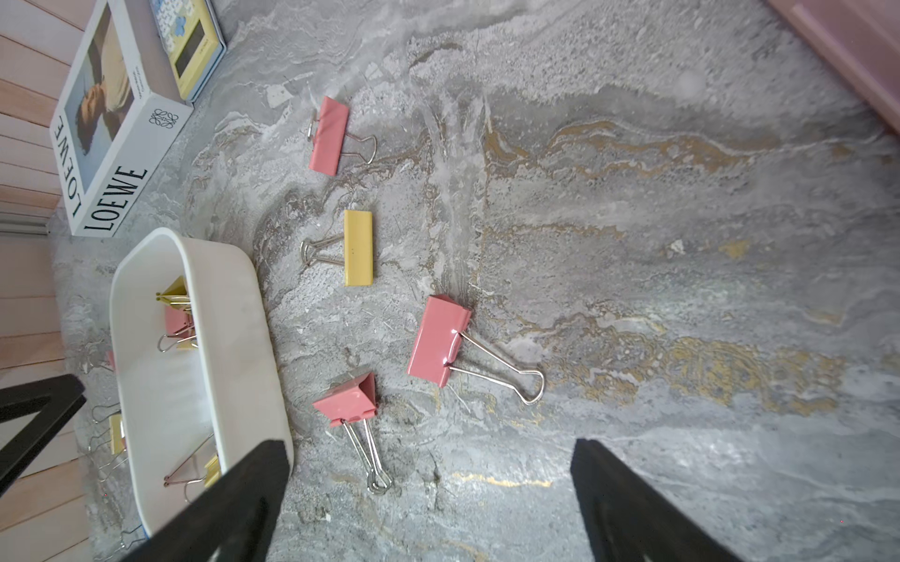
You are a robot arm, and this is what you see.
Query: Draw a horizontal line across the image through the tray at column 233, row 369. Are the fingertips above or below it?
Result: below
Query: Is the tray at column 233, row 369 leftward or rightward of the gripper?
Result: left
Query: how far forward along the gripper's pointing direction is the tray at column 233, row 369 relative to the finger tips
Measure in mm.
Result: 129
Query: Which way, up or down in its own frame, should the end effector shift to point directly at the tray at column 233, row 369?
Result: down
